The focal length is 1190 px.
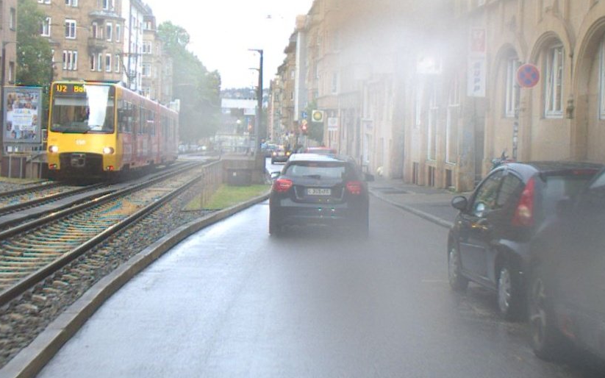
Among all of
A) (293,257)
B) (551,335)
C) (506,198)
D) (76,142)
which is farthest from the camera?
(76,142)

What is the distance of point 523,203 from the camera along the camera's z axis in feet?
36.9

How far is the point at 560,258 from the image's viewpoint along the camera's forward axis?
29.1 ft

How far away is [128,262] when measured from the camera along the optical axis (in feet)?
50.7

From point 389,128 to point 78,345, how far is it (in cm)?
5088

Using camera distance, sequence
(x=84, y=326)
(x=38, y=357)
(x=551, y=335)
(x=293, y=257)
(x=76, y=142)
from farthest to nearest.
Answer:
1. (x=76, y=142)
2. (x=293, y=257)
3. (x=84, y=326)
4. (x=551, y=335)
5. (x=38, y=357)

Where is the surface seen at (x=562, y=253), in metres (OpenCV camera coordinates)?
(1.93, 0.45, 8.84)

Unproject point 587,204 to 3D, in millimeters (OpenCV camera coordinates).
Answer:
(2069, 103, 8645)

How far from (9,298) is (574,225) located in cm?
546

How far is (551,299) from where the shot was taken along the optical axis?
9046 millimetres

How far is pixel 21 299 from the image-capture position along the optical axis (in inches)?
456

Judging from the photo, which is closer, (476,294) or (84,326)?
(84,326)

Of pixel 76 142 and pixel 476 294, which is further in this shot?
pixel 76 142

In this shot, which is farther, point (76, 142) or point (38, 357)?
point (76, 142)

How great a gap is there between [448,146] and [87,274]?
29.3 m

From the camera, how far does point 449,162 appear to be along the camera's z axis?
42072 millimetres

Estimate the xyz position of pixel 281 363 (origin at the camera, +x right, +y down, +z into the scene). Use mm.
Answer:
(-151, 1210, 8698)

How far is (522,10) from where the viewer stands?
30.4 meters

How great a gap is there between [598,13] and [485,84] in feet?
34.5

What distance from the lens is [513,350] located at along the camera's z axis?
9.44m

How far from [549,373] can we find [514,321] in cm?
245

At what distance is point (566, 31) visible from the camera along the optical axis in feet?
84.9

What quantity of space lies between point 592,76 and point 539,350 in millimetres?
16264
